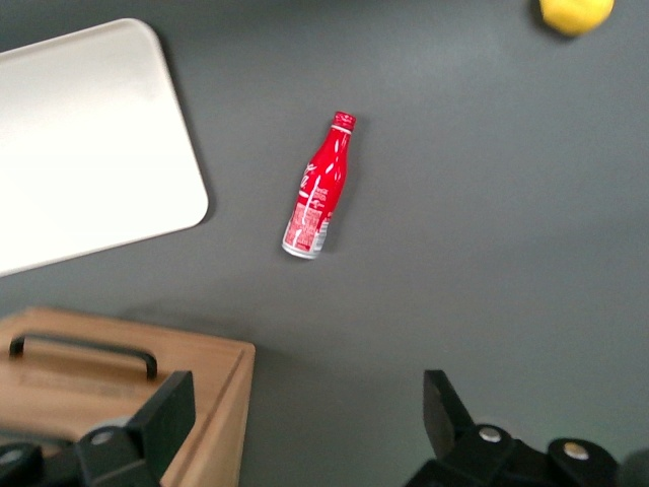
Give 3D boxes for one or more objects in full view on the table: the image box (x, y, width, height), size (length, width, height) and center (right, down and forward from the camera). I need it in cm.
- red bottle: [282, 112, 74, 147]; [19.0, 5.2, 4.0]; [-0.4, -7.5, 51.2] cm

